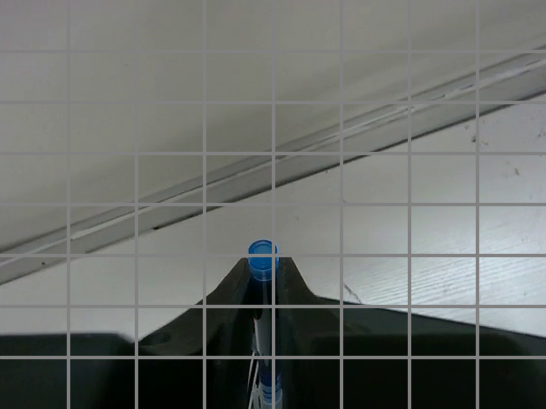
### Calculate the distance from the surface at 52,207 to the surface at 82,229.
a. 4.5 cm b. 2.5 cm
a

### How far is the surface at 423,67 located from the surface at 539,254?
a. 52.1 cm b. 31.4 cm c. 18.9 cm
c

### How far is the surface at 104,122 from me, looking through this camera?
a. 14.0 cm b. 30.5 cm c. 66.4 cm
b

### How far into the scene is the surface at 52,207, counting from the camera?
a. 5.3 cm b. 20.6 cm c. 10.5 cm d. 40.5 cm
d

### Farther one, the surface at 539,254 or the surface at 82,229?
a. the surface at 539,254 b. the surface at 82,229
b

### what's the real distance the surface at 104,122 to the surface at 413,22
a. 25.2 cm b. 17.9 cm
a

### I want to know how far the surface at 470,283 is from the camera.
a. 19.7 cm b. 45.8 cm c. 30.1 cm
c

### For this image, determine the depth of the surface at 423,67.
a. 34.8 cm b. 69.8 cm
a

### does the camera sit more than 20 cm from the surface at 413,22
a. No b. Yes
b

